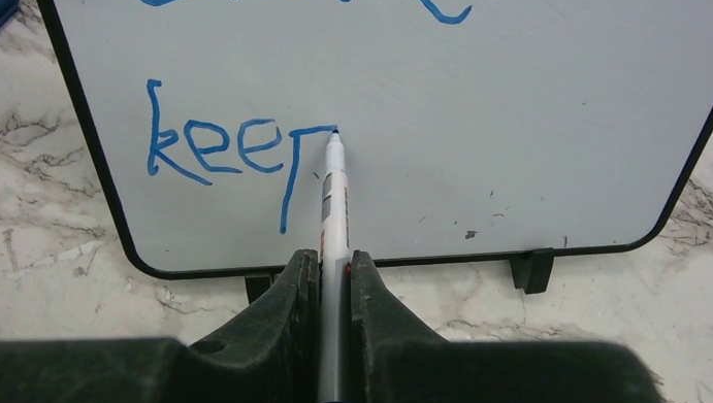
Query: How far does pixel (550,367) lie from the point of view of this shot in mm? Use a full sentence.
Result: The camera depth at pixel (550,367) is 32 millimeters.
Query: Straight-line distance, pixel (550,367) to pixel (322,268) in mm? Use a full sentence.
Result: In the real scene, pixel (550,367) and pixel (322,268) are separated by 111 millimeters, point to point.
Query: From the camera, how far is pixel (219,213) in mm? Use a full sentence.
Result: Pixel (219,213) sits 223 millimeters from the camera.
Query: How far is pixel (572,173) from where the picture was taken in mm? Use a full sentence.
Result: Along the camera's viewing axis, pixel (572,173) is 230 millimeters out.
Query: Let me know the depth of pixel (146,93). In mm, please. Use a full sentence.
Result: Pixel (146,93) lies at roughly 185 millimeters from the camera.
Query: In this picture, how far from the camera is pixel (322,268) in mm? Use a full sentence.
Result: The distance from the camera to pixel (322,268) is 140 millimeters.
